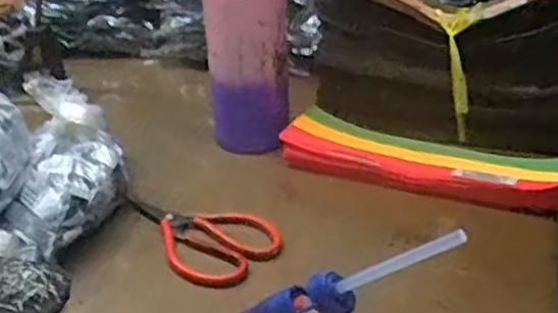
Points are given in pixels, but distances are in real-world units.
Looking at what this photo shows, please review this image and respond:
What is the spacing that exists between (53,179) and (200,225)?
0.15m

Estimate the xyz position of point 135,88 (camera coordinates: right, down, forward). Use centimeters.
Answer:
(-24.4, -11.6, 117.9)

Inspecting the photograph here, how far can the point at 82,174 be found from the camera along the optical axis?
0.66 m

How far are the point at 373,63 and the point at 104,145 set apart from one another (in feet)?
1.04

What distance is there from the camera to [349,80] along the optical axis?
0.85 m

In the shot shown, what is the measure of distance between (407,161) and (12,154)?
1.320ft

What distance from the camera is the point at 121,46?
1.17 meters

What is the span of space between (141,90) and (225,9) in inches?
17.71

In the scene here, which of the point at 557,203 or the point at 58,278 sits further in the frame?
the point at 557,203

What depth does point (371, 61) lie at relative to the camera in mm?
813

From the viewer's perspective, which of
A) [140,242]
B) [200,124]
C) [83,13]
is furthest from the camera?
[83,13]

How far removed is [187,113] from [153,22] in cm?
15.7

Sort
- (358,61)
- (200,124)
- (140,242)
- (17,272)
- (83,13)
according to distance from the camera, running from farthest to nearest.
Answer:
(83,13) > (200,124) > (358,61) > (140,242) > (17,272)

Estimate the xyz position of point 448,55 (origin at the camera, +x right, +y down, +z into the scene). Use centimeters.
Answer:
(18.5, -11.1, 78.6)

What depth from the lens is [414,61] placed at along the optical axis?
793 millimetres

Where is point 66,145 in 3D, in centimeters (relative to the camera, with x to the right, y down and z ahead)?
(-21.3, -1.1, 69.4)

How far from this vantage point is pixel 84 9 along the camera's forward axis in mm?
1172

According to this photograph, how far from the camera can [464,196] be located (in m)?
0.72

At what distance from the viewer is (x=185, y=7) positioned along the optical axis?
1067 mm

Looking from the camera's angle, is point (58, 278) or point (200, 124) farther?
point (200, 124)

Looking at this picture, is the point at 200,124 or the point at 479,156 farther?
the point at 200,124

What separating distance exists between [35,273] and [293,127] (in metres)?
0.43

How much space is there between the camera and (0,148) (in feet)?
2.09
